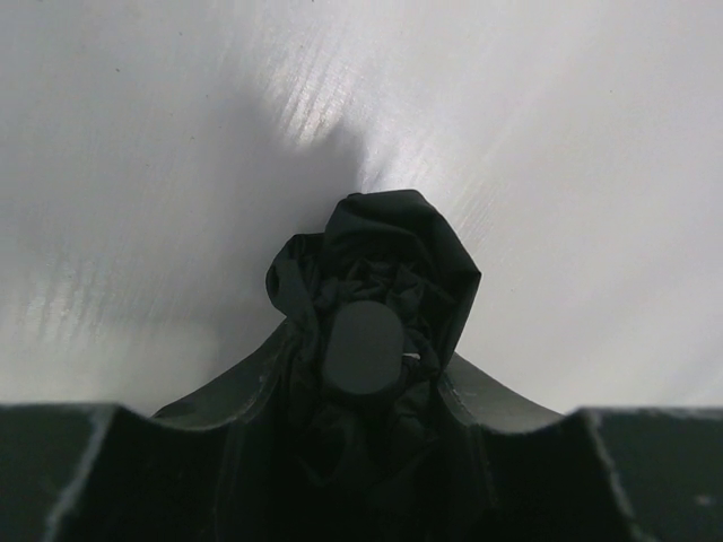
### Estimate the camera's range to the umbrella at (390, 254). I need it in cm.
Approximately 10.2 cm

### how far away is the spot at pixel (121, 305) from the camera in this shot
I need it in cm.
Approximately 12.2 cm

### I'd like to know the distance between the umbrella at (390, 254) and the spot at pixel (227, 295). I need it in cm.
Approximately 6.0 cm

